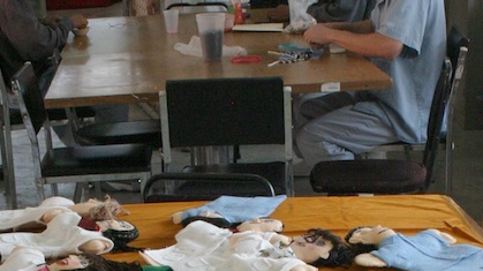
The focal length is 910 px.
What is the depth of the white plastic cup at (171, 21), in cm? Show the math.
Edge pixels: (171, 8), (171, 34)
True span across the line of sight ≈ 11.5 cm
Apparent span = 34 - 8 = 26 px
Distance = focal length * true span / apparent span = 910 * 11.5 / 26 = 402.5 cm
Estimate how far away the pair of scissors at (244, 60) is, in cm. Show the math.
Edge pixels: (230, 61), (261, 59)
True span across the line of sight ≈ 11.6 cm
Apparent span = sqrt((261 - 230)^2 + (61 - 59)^2) = 31 px
Distance = focal length * true span / apparent span = 910 * 11.6 / 31 = 340.5 cm
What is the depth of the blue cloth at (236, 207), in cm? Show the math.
Edge pixels: (173, 220), (286, 197)
True span across the line of sight ≈ 27.4 cm
Apparent span = sqrt((286 - 173)^2 + (220 - 197)^2) = 115 px
Distance = focal length * true span / apparent span = 910 * 27.4 / 115 = 216.8 cm
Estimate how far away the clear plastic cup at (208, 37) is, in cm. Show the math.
Edge pixels: (210, 12), (210, 62)
True span across the line of sight ≈ 19.0 cm
Apparent span = 62 - 12 = 50 px
Distance = focal length * true span / apparent span = 910 * 19.0 / 50 = 345.8 cm
